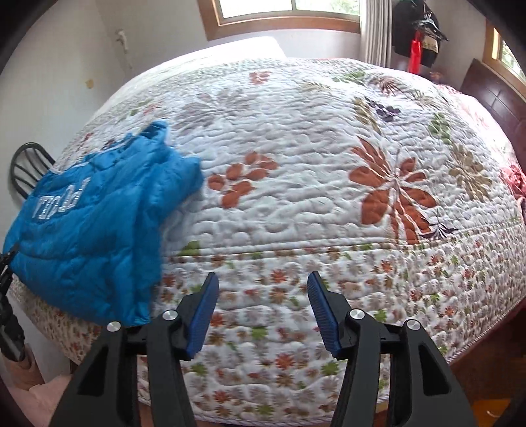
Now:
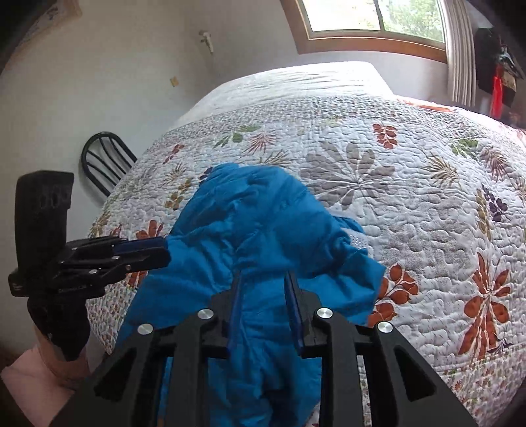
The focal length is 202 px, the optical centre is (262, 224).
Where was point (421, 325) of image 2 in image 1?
[289, 194]
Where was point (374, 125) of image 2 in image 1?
[250, 74]
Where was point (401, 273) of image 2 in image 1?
[257, 156]
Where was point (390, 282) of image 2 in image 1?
[245, 166]
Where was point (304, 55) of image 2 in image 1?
[213, 41]
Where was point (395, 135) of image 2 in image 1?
[268, 75]
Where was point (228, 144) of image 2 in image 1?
[126, 118]
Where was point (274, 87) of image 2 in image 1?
[174, 70]
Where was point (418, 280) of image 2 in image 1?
[276, 158]
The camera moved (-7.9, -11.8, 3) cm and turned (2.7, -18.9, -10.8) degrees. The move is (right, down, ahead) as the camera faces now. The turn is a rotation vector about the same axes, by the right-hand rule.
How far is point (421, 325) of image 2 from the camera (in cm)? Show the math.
In image 1: (289, 194)
Lens distortion: too large to triangulate
Estimated depth ≈ 14.5 cm
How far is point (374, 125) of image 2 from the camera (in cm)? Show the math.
In image 1: (250, 74)
Lens distortion: too large to triangulate
Estimated depth ≈ 35.6 cm
